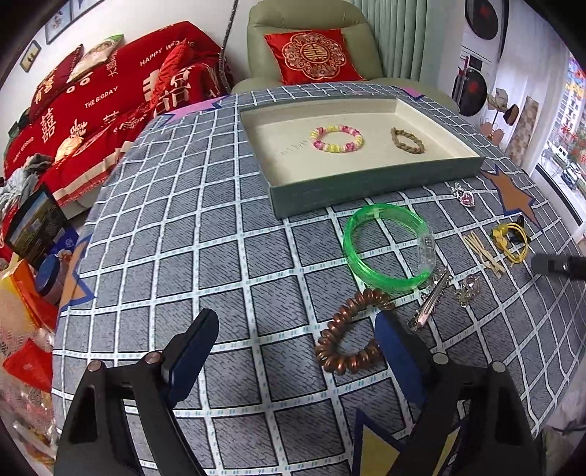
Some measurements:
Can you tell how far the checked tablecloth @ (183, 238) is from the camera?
around 18.1 centimeters
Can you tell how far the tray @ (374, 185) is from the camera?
around 18.6 centimeters
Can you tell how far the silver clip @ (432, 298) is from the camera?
around 13.2 centimeters
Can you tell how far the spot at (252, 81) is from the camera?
around 69.5 centimeters
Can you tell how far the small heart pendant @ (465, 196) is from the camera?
around 18.9 centimeters
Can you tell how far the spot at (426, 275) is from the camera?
around 13.9 centimeters
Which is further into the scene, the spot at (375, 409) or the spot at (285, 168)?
the spot at (285, 168)
